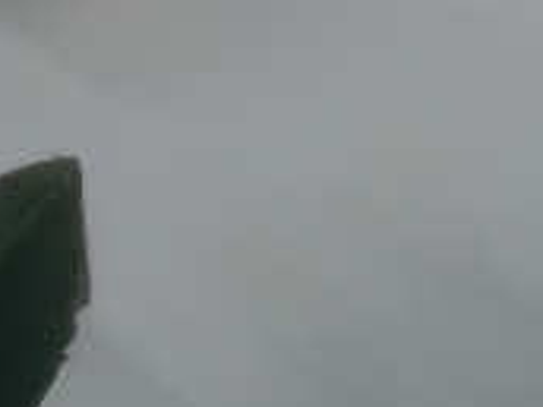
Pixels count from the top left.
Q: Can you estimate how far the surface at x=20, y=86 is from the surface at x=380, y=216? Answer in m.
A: 0.168 m
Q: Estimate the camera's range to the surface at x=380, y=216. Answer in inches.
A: 10.0 in
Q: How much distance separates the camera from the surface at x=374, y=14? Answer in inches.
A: 13.1 in
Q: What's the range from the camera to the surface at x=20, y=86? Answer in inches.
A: 11.9 in
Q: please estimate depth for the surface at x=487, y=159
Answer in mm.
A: 271 mm
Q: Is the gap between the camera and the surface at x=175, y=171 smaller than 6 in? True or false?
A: false
